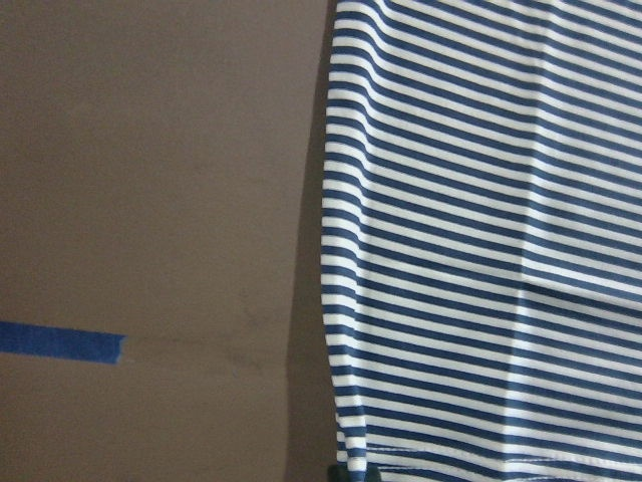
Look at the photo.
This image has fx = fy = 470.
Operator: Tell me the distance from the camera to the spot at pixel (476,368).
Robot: 18.4 centimetres.
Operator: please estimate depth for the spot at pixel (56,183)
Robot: 16.2 centimetres.
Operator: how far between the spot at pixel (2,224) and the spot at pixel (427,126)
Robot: 15.8 centimetres.
